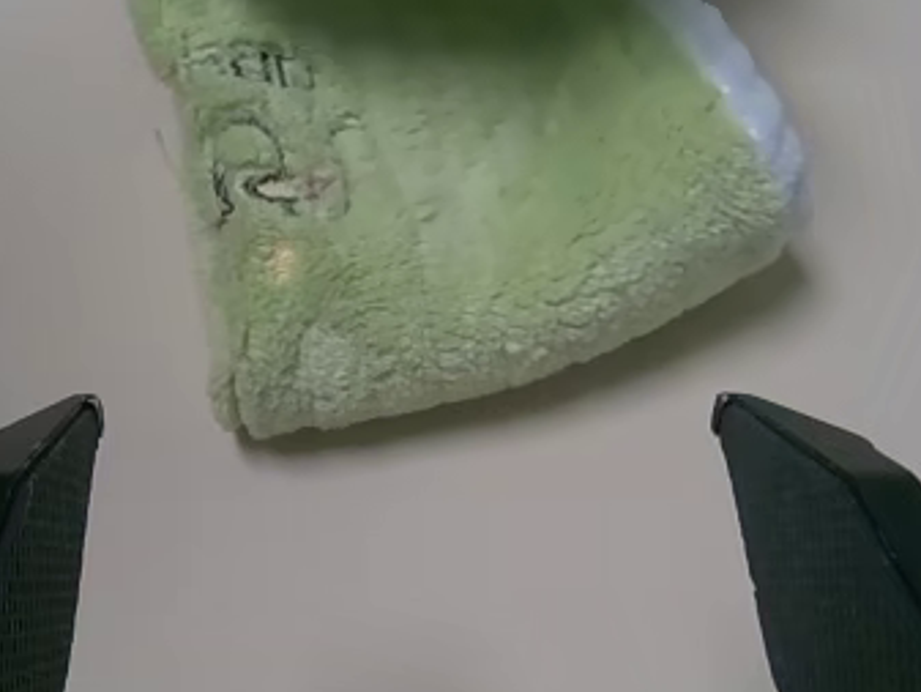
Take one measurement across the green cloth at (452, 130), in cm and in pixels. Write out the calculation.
Physical size ≈ 10.5 cm
Endpoints: (188, 186), (707, 77)
Apparent size = √((707 − 188)² + (186 − 77)²) = 530 px
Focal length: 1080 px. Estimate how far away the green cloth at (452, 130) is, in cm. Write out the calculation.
Depth = focal length × physical size / apparent size = 1080 × 10.5 / 530 = 21.4 cm
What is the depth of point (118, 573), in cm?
22.1
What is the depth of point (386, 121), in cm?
22.2
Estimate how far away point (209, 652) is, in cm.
21.1
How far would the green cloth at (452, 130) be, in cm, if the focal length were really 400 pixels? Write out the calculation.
Depth = focal length × physical size / apparent size = 400 × 10.5 / 530 = 7.9 cm
